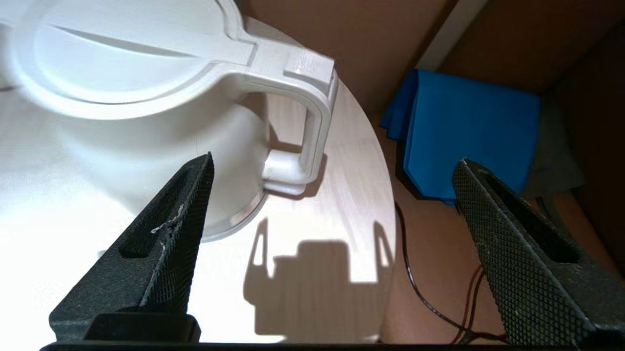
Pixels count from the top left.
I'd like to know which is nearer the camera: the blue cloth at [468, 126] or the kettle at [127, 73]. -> The kettle is closest.
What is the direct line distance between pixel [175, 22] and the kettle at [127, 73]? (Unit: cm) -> Roughly 3.8 cm.
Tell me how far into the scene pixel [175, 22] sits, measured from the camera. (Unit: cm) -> 15.7 cm or so.
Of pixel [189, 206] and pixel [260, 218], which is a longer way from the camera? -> Farther: pixel [260, 218]
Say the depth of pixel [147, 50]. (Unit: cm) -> The depth is 15.0 cm.
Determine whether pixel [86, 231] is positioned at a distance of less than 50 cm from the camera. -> yes
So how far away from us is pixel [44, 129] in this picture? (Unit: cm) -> It's 32.7 cm away.
